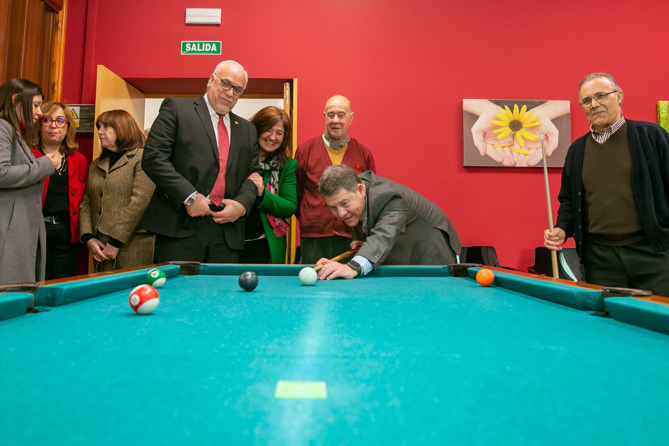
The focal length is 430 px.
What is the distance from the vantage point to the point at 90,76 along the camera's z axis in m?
3.72

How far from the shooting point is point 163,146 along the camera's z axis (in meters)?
2.22

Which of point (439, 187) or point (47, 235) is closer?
point (47, 235)

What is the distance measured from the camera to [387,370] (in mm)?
649

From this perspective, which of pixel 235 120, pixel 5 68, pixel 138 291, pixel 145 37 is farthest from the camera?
pixel 145 37

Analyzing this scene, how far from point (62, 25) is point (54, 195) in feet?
6.39

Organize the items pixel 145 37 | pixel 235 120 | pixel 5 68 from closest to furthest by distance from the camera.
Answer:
1. pixel 235 120
2. pixel 5 68
3. pixel 145 37

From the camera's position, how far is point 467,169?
3.80m

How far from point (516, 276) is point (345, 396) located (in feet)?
3.84

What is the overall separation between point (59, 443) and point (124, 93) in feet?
12.9

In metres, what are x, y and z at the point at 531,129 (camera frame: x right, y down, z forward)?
(1.69, -0.81, 3.72)

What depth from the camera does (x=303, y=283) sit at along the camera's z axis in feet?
5.27

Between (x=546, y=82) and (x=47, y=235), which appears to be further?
(x=546, y=82)

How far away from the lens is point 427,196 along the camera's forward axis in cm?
381

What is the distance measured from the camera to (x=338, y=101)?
277 cm

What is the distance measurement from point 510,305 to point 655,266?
3.46 ft

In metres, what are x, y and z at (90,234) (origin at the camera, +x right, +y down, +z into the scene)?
(-1.51, 0.07, 2.69)

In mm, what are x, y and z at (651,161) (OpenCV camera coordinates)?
(1392, -271, 1904)

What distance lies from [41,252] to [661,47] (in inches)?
197

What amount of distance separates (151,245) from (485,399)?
2487 millimetres

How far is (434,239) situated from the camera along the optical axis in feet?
7.43

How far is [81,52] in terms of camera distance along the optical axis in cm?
375
